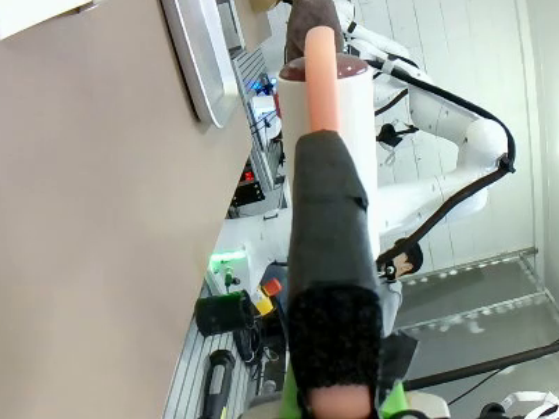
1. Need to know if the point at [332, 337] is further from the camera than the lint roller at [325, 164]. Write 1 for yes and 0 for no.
0
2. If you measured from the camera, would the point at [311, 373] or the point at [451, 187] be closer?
The point at [311, 373] is closer.
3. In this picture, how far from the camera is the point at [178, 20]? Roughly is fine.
Roughly 0.71 m from the viewpoint.
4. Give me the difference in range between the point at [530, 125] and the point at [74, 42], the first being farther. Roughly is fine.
Close to 3.46 m.
